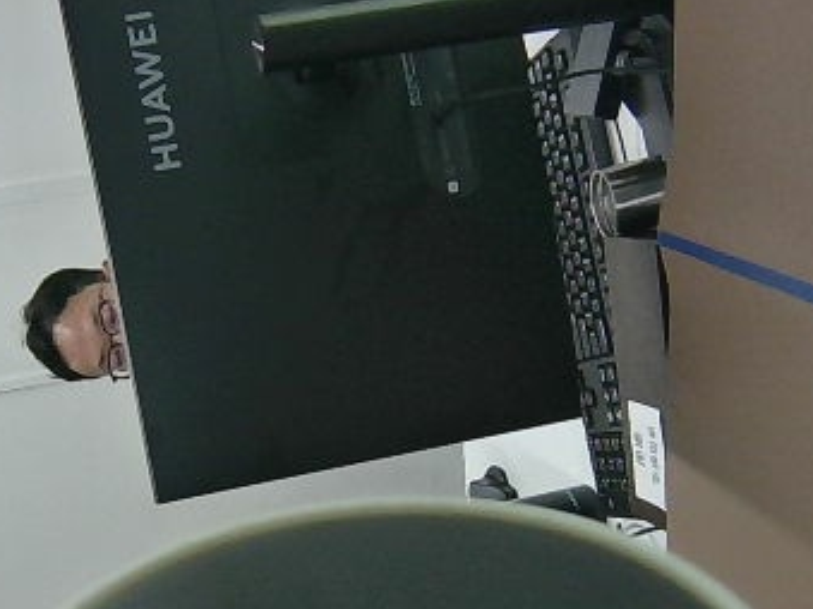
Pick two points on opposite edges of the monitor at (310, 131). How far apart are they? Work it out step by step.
Physical span ≈ 31.2 cm
Edges: (94, 173), (523, 91)
Span in pixels = √((523 − 94)² + (173 − 91)²) = 437 px
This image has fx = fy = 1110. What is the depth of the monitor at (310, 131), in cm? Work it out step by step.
Distance = focal length × physical span / span in pixels = 1110 × 31.2 / 437 = 79.2 cm
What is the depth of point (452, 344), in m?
0.783
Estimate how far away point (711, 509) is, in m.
0.723
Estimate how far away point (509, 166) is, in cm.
79.3
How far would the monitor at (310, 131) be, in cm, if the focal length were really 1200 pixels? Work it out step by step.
Distance = focal length × physical span / span in pixels = 1200 × 31.2 / 437 = 85.7 cm
